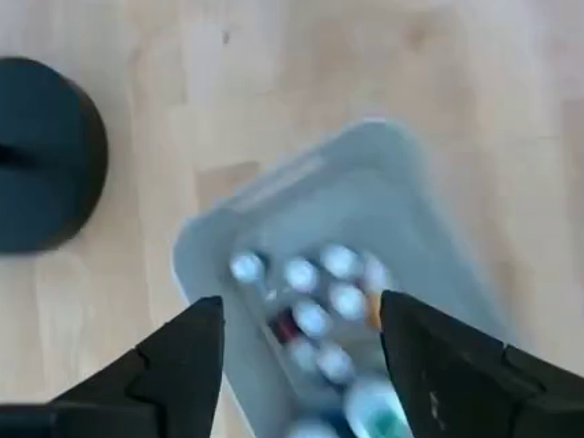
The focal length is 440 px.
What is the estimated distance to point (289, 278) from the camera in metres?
0.278

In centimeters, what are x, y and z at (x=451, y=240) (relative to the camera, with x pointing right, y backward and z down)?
(9.7, -27.8, 1.3)

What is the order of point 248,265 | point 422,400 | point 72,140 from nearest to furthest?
point 422,400
point 248,265
point 72,140

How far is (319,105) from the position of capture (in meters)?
0.296

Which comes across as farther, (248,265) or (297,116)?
(297,116)

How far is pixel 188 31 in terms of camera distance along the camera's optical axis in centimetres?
31.3

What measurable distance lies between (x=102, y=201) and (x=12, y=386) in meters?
0.161

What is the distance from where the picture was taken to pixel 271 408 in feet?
0.761

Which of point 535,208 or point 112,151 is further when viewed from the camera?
point 112,151

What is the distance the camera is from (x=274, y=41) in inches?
11.93

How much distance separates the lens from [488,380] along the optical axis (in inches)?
2.62

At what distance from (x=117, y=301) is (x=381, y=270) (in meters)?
0.187

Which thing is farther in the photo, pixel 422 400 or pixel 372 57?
pixel 372 57

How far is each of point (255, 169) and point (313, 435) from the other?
0.170 metres

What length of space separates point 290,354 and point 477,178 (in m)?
0.157

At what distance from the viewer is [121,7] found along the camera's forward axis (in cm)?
32.2

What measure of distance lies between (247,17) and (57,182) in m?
0.174

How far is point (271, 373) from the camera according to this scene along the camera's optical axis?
0.843 ft

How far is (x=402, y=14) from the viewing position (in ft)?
0.957

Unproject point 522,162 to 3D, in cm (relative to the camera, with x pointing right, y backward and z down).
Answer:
(13.8, -27.6, -3.4)

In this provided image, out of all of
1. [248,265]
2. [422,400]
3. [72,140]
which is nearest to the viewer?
[422,400]

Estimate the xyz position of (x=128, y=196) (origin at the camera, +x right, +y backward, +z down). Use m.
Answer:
(-0.119, -0.313, -0.016)

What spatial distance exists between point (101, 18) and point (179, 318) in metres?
0.316
